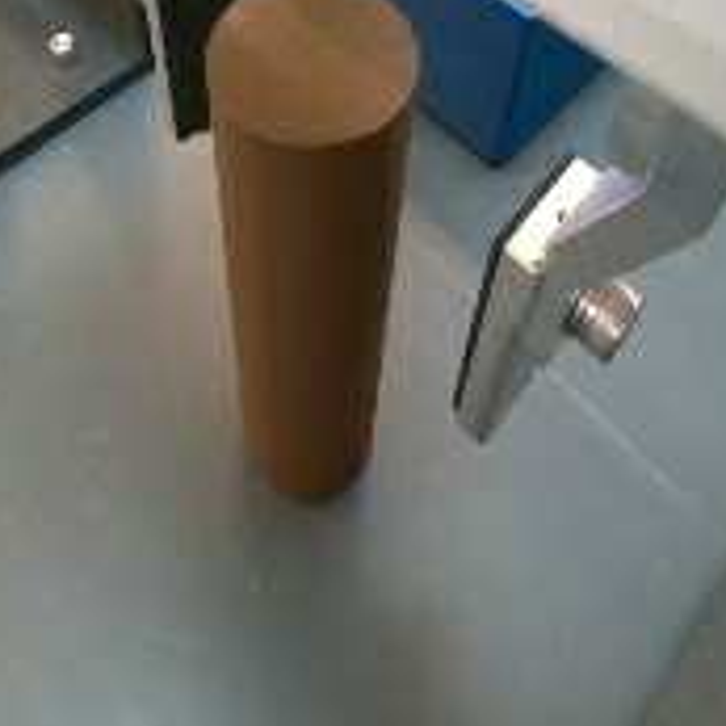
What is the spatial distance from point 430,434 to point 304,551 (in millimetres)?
49

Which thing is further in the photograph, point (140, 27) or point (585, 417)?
point (140, 27)

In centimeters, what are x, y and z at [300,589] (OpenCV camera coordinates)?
(-1.8, 4.7, 18.1)

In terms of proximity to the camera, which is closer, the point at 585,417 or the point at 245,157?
the point at 245,157

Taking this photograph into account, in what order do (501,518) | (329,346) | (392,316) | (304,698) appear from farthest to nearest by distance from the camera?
(392,316), (501,518), (304,698), (329,346)

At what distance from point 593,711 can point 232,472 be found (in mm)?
109

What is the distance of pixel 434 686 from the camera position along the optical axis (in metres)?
0.17

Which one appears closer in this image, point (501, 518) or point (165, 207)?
point (501, 518)

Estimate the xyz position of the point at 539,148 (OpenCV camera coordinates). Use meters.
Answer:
(0.070, -0.064, 0.267)

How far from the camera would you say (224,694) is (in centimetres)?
16.7

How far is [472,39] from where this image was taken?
0.24 meters

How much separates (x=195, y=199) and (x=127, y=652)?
0.420 feet

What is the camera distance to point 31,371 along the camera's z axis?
0.20m

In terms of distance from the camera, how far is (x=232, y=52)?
4.76 inches

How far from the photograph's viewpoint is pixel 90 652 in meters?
0.17

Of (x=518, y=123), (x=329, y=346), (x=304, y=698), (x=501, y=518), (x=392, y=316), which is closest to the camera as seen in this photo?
(x=329, y=346)

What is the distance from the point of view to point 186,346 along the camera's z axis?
0.701 ft

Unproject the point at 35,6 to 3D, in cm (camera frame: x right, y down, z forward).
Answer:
(-14.8, -12.1, 28.0)

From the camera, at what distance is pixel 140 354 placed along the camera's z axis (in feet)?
0.69

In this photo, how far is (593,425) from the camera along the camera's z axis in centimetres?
21.2

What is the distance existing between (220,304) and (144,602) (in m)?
0.08

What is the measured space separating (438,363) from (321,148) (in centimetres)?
11.4
